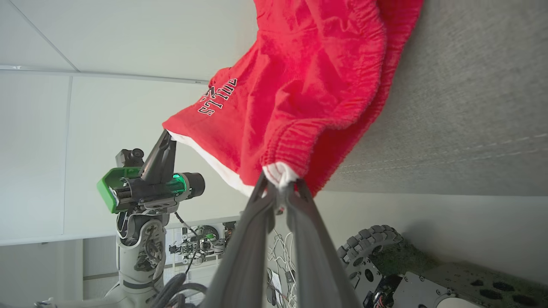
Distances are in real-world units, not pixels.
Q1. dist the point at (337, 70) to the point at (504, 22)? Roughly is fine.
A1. 7 cm

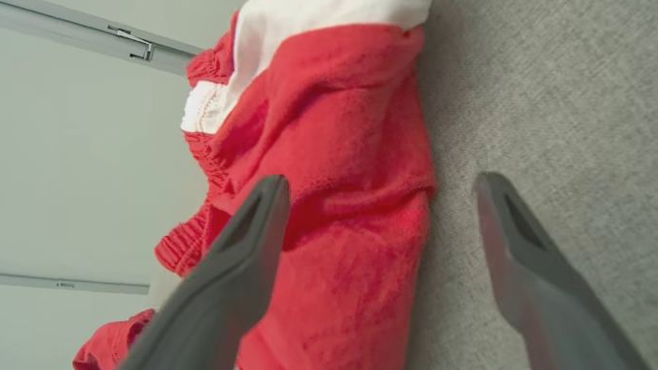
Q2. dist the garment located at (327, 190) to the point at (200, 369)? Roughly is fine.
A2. 7 cm

